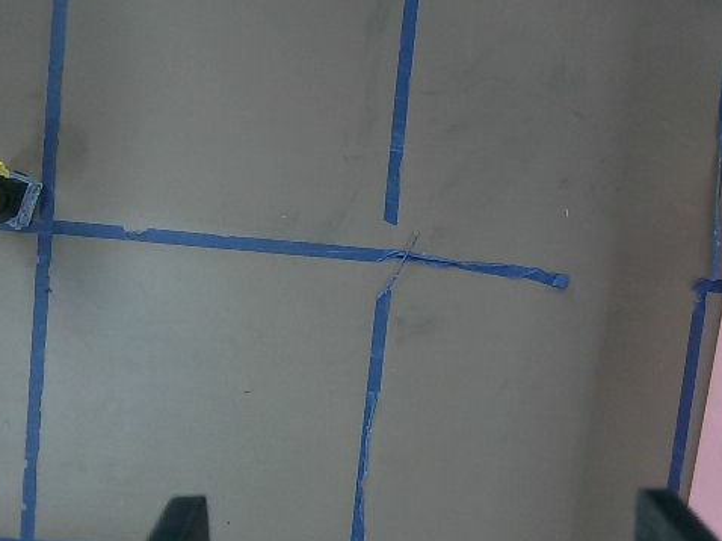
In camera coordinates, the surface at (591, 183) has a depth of 20 inches.
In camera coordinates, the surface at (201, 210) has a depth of 20 inches.
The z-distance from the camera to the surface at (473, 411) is 20 inches.
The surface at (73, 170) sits 19 inches from the camera.
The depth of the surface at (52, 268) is 20 inches.
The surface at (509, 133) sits 20 inches from the camera.
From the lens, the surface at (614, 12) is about 19 inches away.
